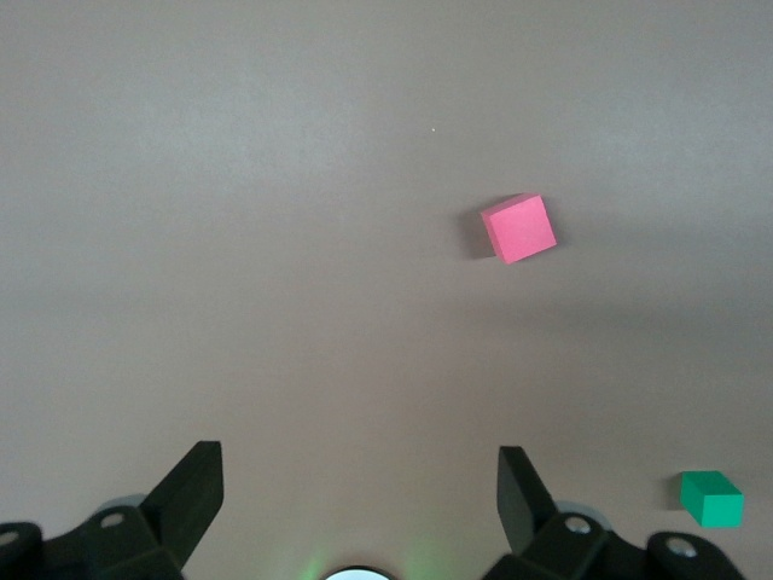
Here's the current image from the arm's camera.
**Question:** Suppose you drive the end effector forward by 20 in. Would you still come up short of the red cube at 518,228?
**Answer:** No

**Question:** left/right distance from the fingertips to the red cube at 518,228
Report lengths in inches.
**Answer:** 5.9 in right

